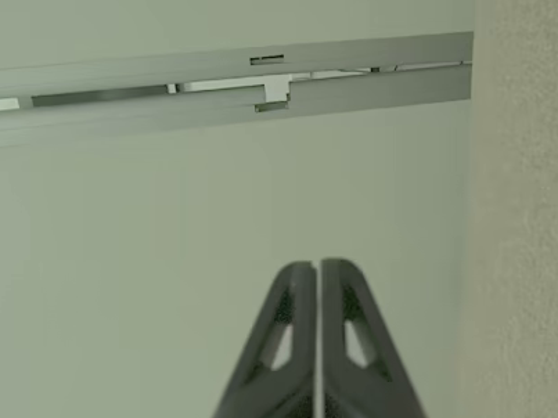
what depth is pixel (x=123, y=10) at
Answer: Approximately 0.533 meters.
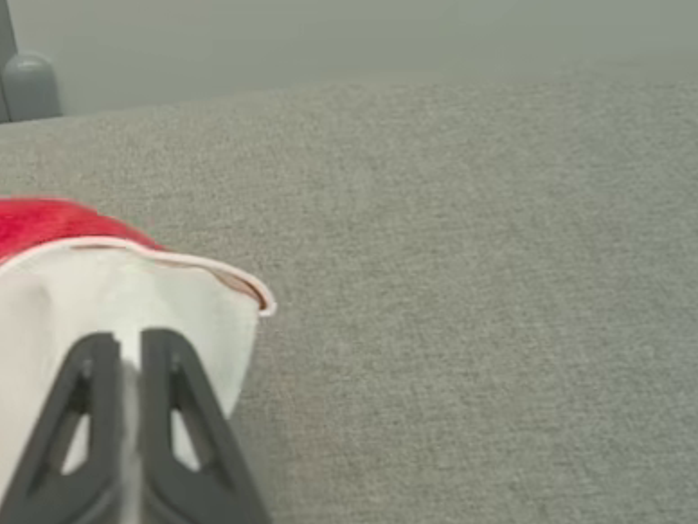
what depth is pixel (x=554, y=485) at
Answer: Approximately 0.233 meters.
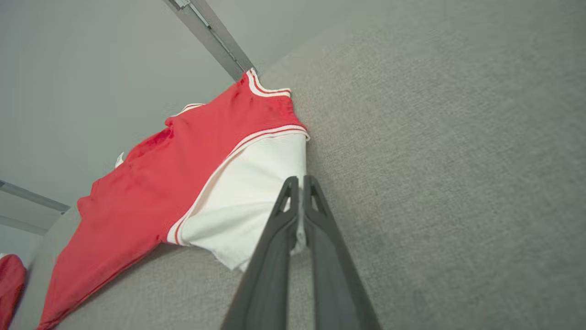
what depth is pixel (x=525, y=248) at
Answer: Approximately 0.102 meters.
